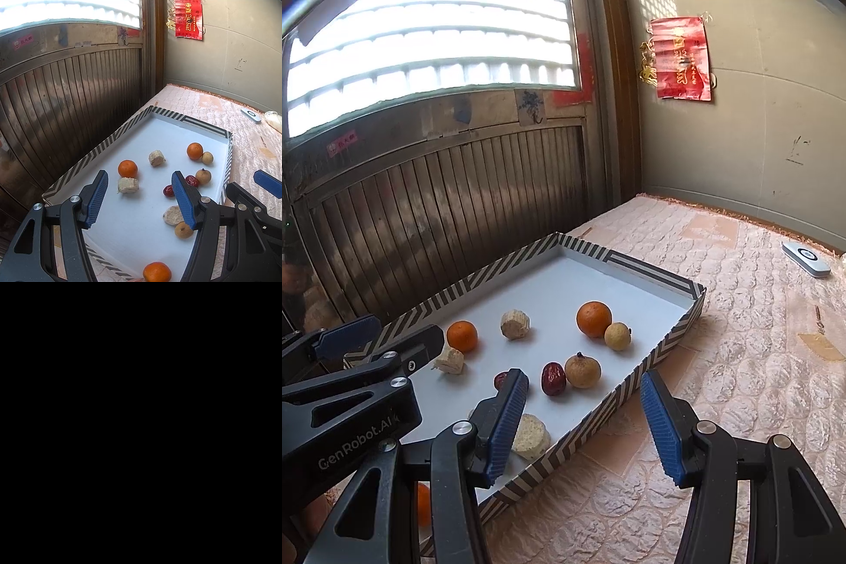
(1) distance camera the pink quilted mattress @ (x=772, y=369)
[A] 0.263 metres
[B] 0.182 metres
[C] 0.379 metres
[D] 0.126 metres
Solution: [B] 0.182 metres
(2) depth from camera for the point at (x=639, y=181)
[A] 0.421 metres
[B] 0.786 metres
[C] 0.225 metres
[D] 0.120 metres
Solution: [B] 0.786 metres
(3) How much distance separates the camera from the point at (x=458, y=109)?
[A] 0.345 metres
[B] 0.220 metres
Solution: [A] 0.345 metres
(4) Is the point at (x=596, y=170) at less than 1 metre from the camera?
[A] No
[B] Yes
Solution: [B] Yes
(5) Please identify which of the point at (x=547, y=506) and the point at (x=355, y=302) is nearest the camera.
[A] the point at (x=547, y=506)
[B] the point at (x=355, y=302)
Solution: [A] the point at (x=547, y=506)
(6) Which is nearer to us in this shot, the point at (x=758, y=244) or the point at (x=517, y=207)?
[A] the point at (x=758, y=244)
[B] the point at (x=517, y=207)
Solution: [A] the point at (x=758, y=244)
